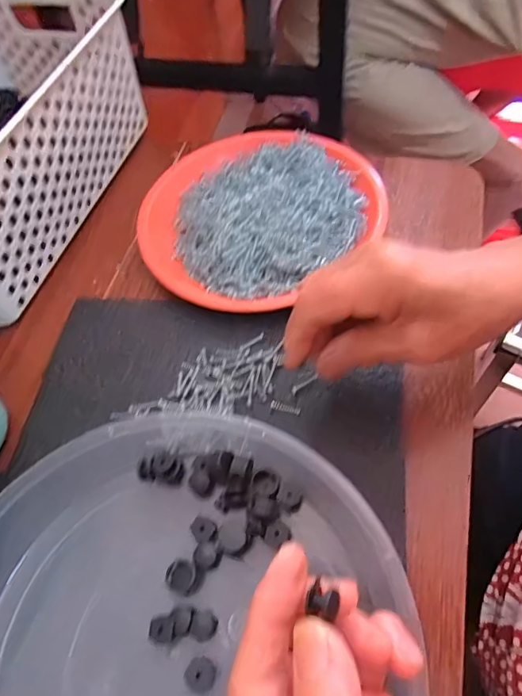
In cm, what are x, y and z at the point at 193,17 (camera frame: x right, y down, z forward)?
(-18.2, -89.9, 131.6)

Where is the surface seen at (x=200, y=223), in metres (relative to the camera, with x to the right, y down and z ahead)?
(-0.048, -0.099, 0.380)

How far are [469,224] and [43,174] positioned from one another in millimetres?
330

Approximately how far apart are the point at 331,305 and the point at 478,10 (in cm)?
52.1

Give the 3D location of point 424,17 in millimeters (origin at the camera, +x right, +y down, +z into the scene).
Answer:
(193, -385, 552)

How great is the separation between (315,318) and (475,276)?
0.080 m

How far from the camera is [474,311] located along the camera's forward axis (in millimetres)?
217

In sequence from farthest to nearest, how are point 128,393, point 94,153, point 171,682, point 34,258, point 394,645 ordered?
1. point 94,153
2. point 34,258
3. point 128,393
4. point 171,682
5. point 394,645

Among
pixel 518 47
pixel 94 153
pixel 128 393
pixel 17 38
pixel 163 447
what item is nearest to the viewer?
pixel 163 447

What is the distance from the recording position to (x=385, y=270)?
0.214 meters

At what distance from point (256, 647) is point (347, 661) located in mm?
30

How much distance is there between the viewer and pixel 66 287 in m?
0.408

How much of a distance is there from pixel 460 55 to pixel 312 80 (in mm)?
196

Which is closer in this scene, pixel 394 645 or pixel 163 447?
pixel 394 645

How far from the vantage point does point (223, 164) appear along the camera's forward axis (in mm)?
421

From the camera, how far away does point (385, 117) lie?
2.059 feet

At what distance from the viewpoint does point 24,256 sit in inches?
14.19

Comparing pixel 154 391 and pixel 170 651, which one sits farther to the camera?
pixel 154 391

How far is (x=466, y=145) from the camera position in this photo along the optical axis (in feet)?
2.220

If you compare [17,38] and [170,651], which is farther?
[17,38]

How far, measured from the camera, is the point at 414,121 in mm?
629

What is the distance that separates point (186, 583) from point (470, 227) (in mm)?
328

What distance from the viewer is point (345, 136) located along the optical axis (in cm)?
68.2
